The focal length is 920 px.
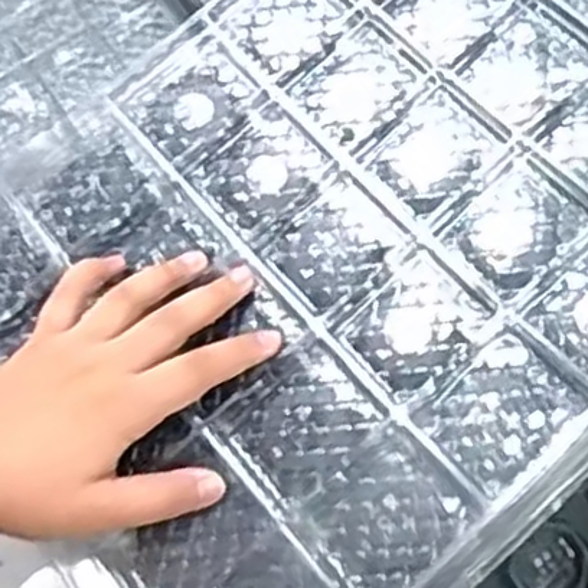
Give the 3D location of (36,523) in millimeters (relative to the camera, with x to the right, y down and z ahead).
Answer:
(-107, 96, 416)

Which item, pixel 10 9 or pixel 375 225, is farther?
pixel 10 9

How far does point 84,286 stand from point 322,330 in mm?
118

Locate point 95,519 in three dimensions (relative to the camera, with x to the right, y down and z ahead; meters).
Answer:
(-0.084, 0.096, 0.422)

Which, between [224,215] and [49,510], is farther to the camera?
[224,215]

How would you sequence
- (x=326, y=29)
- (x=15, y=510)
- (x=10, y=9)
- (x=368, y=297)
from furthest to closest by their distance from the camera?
(x=10, y=9) > (x=326, y=29) > (x=368, y=297) > (x=15, y=510)

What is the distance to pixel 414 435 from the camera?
1.396ft

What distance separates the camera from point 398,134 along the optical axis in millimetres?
485

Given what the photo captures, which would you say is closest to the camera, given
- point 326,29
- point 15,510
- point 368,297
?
point 15,510

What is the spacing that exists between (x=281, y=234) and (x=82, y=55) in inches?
14.38

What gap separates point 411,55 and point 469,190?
0.087m

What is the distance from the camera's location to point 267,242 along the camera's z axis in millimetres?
484

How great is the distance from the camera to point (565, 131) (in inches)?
18.15

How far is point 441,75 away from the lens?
1.590 ft

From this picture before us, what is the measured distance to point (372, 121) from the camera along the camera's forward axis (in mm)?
488

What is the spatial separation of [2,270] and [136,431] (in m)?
0.135

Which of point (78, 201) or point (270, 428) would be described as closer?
point (270, 428)

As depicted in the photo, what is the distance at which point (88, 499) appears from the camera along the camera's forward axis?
1.372 ft

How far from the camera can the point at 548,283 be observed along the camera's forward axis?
437mm

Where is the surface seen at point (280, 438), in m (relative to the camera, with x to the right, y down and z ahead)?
(-0.005, 0.067, 0.445)

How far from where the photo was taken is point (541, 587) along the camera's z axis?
0.579 metres

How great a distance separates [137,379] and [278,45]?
0.665 ft

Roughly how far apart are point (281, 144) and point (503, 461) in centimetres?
20.3
